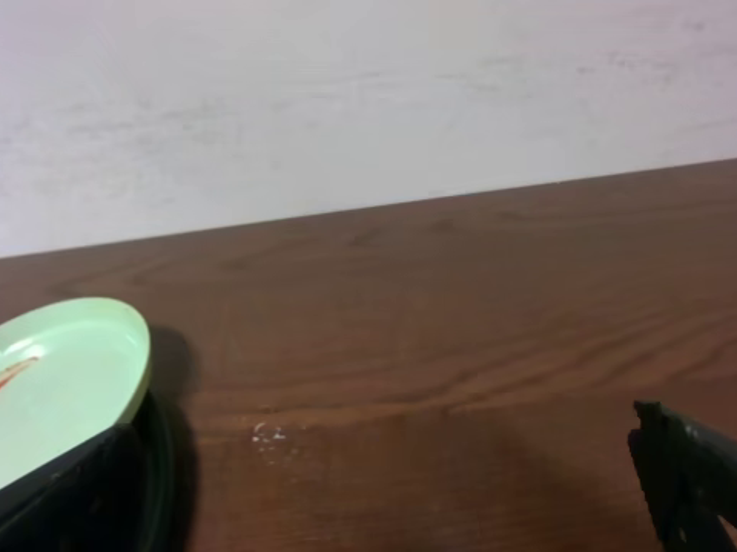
Q: As seen in the photo, which lies farther from the camera: pixel <157, 26> or pixel <252, 163>?
A: Pixel <252, 163> is further away.
Q: What is the Euclidean distance between pixel <157, 26> and pixel <5, 160>?
A: approx 9.6 in
Q: closest to cam between pixel <278, 416> and pixel <266, 91>?
A: Pixel <278, 416>, it seems.
Q: Along the viewing direction, how far away is pixel <82, 526>?
A: Somewhere near 3.2 in.
Q: How far from pixel <458, 189> is pixel <278, 416>?
A: The distance is about 14.8 in.
